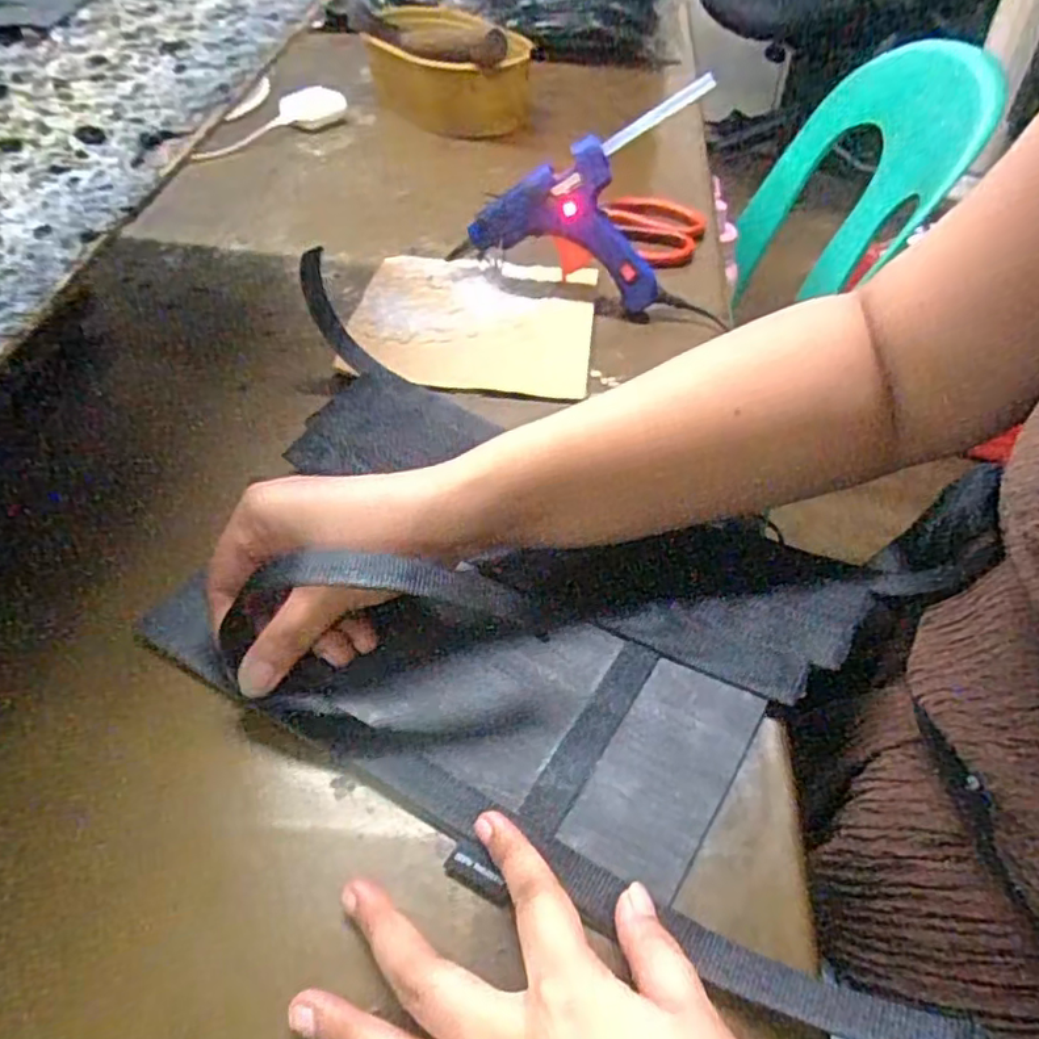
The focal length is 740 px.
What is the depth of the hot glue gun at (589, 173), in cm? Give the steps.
Edge pixels: (709, 72), (628, 316)
Physical size ~ 16.8 cm
Size in the image = sqrt((709 - 628)**2 + (316 - 72)**2) = 257 px
Distance from the camera = focal length * physical size / size in the image = 740 * 16.8 / 257 = 48.4 cm
